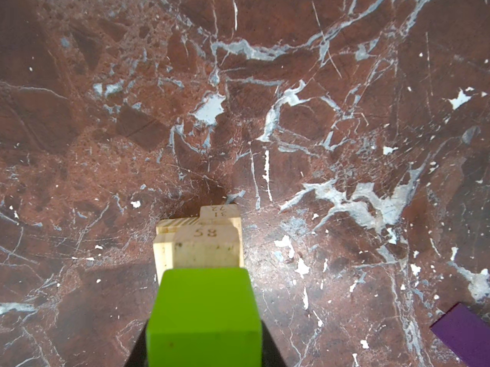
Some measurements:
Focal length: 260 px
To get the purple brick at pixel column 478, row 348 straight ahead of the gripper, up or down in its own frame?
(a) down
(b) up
(a)
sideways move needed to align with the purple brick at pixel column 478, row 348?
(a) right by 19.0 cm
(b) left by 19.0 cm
(a)
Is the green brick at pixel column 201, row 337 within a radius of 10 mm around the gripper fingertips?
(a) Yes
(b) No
(b)
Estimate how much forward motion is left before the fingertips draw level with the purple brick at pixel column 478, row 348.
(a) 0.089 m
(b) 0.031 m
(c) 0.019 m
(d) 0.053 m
(d)
